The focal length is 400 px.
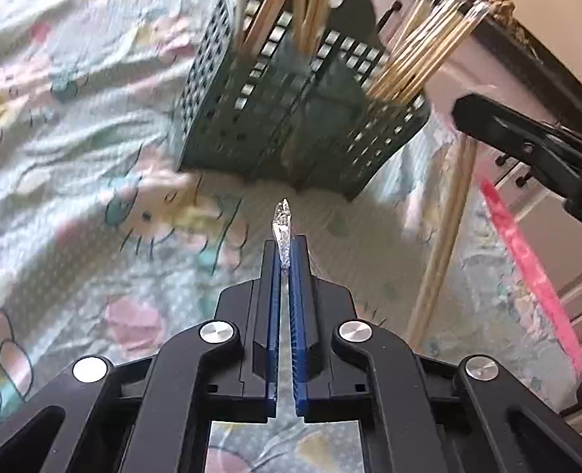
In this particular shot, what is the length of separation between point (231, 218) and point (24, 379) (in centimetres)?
17.8

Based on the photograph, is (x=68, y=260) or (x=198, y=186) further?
(x=198, y=186)

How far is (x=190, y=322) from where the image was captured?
8.95 inches

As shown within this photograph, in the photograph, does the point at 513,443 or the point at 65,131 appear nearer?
the point at 513,443

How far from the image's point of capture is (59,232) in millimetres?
199

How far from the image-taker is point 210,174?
299mm

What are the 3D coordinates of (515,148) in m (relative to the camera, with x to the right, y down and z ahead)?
(0.099, -0.034, 0.154)

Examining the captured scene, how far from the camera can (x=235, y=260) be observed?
0.878 feet

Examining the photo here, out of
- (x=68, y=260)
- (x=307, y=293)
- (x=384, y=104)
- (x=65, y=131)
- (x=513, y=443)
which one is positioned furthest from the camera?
(x=384, y=104)

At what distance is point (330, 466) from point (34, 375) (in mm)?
170

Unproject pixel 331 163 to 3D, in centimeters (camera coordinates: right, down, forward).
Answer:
(3.4, -6.1, 33.3)

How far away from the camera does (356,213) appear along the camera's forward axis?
0.366 m

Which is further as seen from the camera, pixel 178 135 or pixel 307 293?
pixel 178 135

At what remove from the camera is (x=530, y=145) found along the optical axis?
0.147 meters

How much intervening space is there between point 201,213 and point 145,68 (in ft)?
0.522

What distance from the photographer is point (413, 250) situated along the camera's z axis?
0.378 metres

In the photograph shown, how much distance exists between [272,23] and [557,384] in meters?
0.471

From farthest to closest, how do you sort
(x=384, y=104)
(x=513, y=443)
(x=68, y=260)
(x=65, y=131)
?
1. (x=384, y=104)
2. (x=65, y=131)
3. (x=68, y=260)
4. (x=513, y=443)

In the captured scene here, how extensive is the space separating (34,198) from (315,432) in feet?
0.721

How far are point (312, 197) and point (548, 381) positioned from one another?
34.2 cm

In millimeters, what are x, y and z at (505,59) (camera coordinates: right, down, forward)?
(428, -327, 656)

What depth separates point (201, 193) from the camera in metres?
0.284

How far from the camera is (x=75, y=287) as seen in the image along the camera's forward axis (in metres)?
0.200
